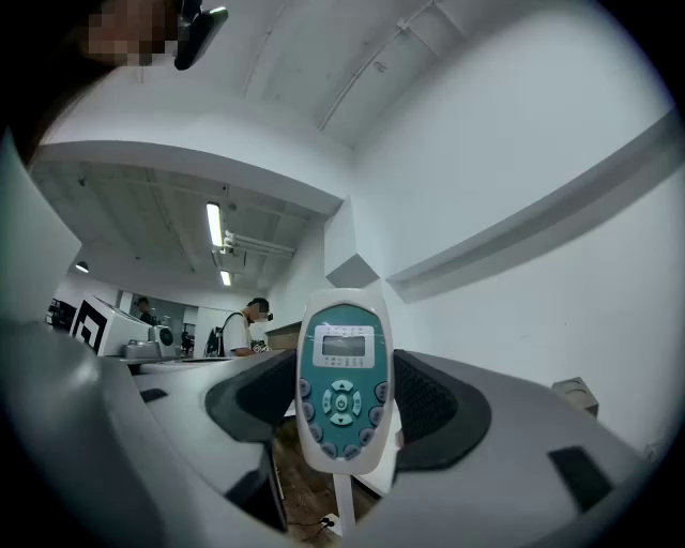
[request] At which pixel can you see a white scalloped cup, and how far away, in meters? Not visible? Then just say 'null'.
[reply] null
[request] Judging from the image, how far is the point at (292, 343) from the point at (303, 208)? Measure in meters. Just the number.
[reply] 2.43
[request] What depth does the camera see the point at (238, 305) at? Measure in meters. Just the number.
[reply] 4.70
